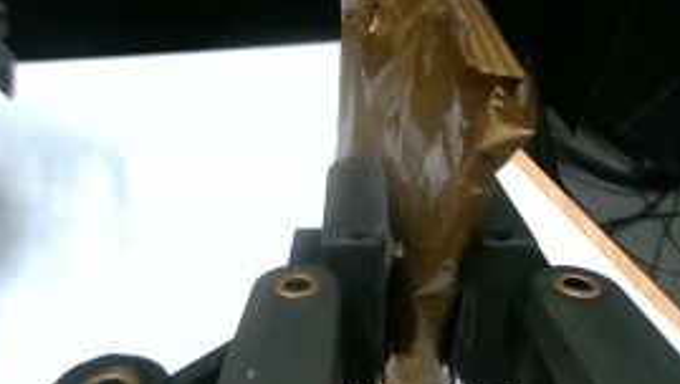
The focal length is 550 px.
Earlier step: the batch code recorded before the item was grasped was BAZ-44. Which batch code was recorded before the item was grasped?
The batch code recorded was BAZ-44.

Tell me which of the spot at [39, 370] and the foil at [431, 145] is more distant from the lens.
The spot at [39, 370].

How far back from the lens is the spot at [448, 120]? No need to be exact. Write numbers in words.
Seventy-five millimetres.

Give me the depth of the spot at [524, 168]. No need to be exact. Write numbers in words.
Five hundred fifty-four millimetres.

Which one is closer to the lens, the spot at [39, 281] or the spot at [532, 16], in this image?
The spot at [39, 281].

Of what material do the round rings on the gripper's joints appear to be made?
Brass-coloured metal

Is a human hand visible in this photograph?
No, there is no human hand visible in the photograph.

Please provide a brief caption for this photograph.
Shiny golden-brown wrapper held between dark gripper jaws

